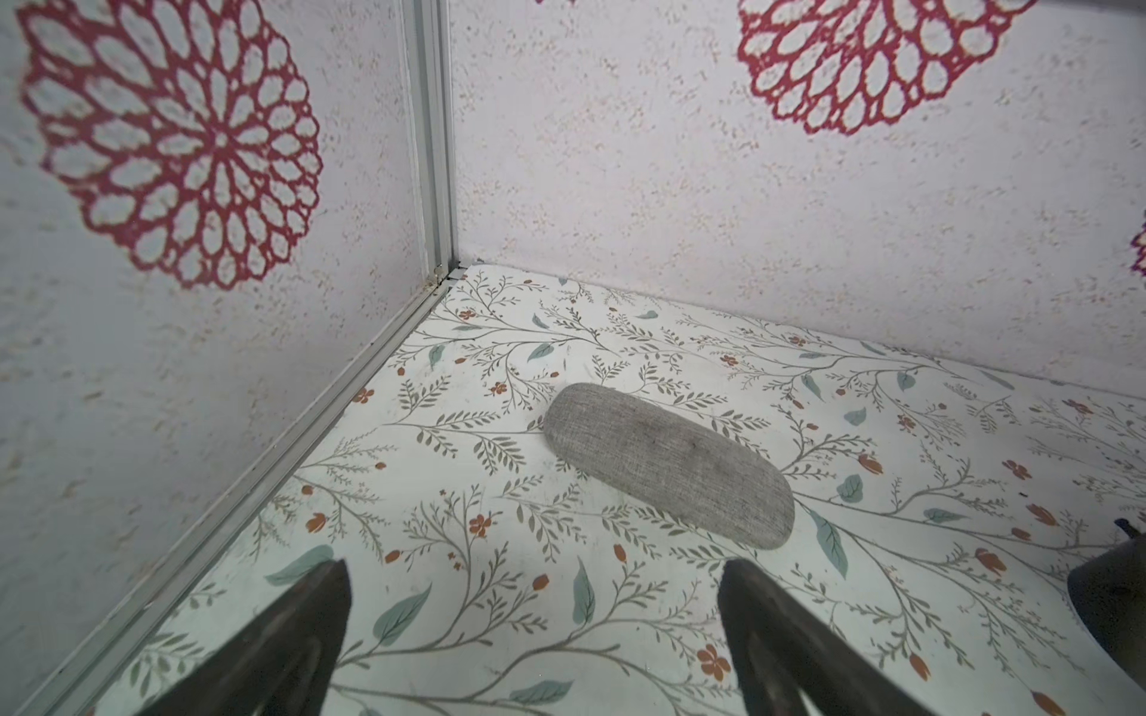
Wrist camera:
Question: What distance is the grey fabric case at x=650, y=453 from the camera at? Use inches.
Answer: 9.7

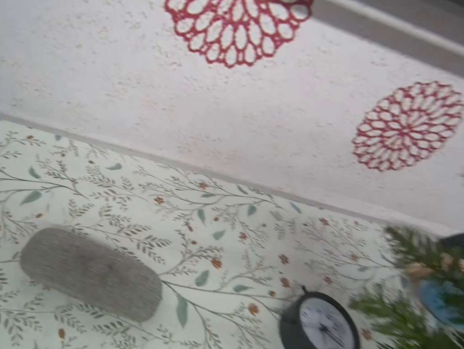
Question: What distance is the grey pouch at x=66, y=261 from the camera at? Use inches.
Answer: 12.8

